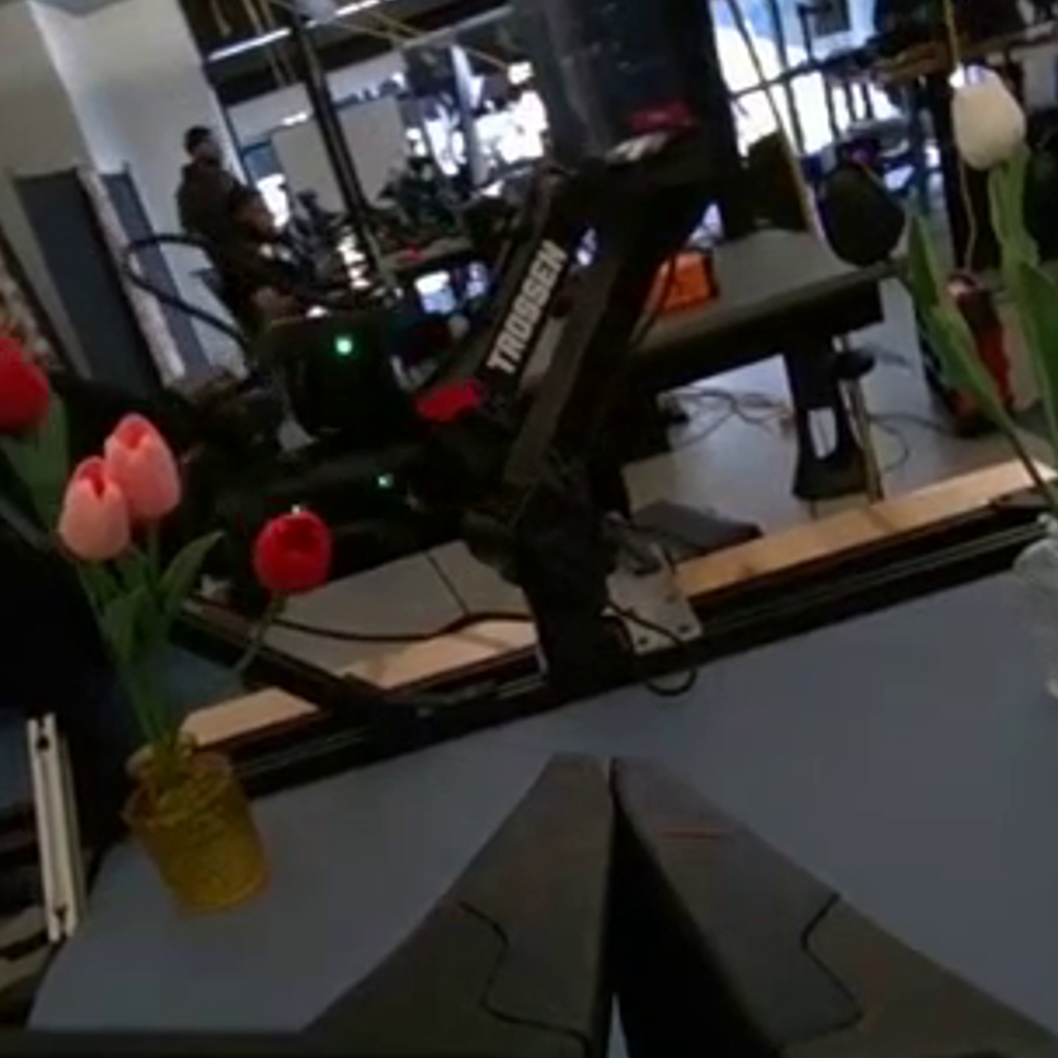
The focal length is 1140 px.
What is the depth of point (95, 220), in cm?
502.7
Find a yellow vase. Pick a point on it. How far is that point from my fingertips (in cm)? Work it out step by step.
Where the fingertips would meet: at (612, 800), depth ≈ 10.9 cm
Yellow vase: at (189, 812), depth ≈ 66.9 cm
Ahead = object depth − fingertip depth = 66.9 − 10.9 = 56.0 cm
Right of the fingertips ≈ -19.6 cm
Down from the fingertips ≈ 10.3 cm
Straight-line distance = √(ahead² + right² + down²) = √(56.0² + (-19.6)² + 10.3²) = 60.2 cm
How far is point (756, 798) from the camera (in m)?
0.627
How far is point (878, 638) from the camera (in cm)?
74.5
